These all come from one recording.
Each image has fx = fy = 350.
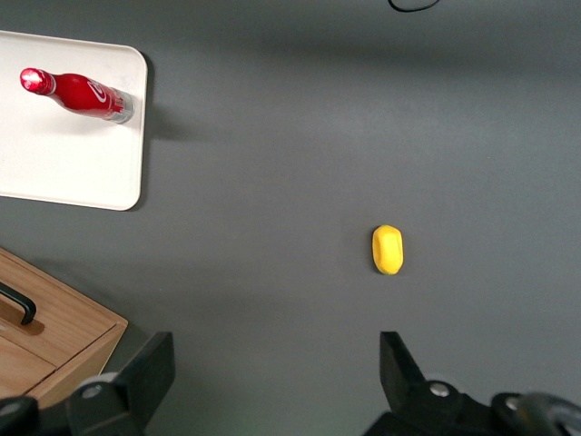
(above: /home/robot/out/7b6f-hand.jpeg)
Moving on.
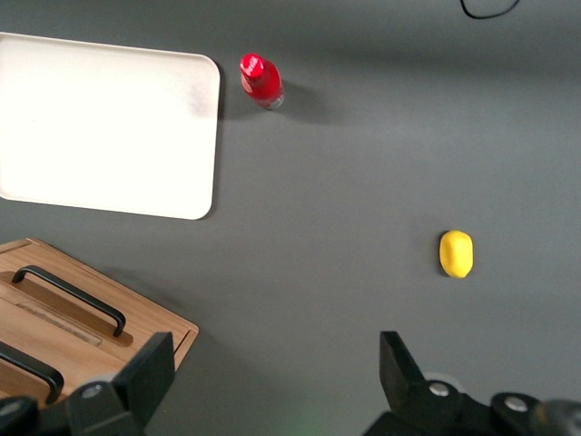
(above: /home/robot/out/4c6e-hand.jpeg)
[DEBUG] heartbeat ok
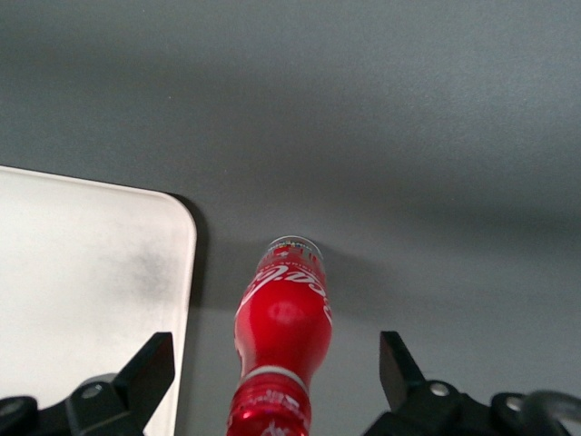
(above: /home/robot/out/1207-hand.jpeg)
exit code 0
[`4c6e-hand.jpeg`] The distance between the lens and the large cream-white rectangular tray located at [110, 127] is 57.6 cm.
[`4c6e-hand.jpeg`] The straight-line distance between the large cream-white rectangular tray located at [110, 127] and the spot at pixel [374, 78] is 44.1 cm.
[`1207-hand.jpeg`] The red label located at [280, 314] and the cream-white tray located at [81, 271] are 21.7 cm apart.
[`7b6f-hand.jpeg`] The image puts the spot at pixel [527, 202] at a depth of 58.4 cm.
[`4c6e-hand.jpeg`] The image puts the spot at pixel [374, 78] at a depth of 56.3 cm.
